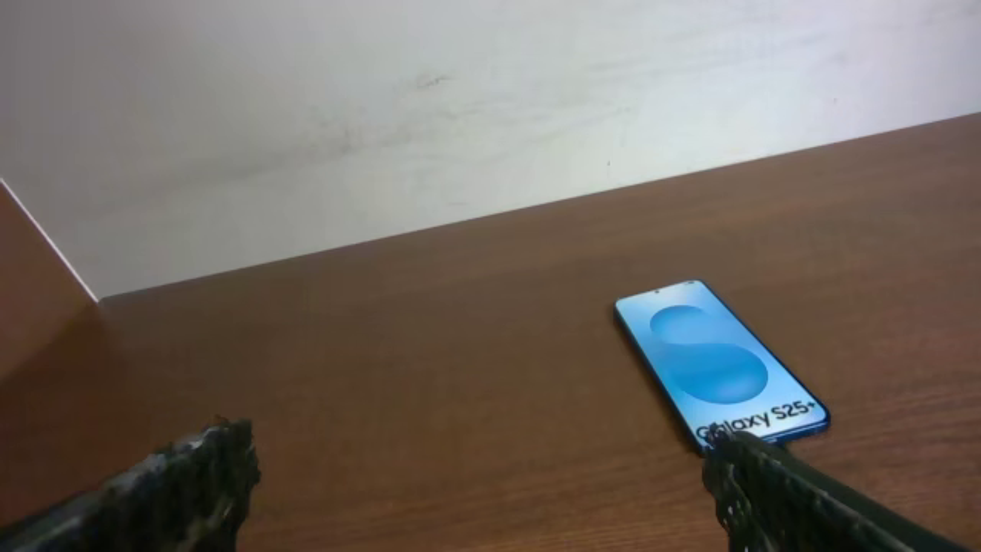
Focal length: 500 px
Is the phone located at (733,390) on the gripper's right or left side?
Right
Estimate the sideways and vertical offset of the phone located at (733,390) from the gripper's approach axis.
15 cm to the right and 12 cm down
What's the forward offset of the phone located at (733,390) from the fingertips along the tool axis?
17 cm
